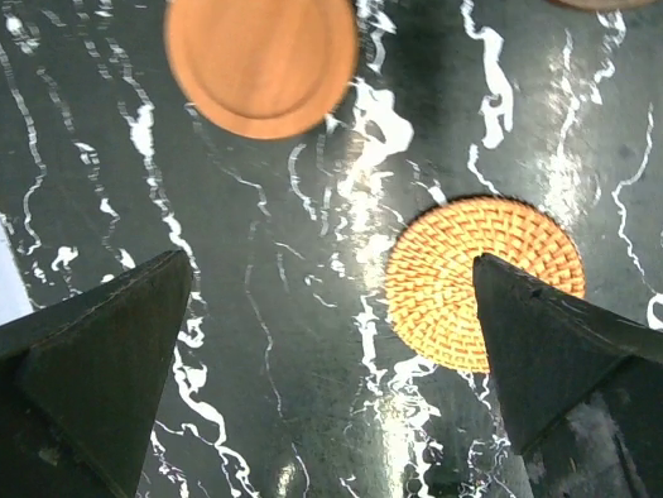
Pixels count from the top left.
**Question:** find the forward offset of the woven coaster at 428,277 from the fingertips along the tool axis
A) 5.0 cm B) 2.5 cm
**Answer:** A

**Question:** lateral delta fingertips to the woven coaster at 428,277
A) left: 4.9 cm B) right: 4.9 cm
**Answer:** B

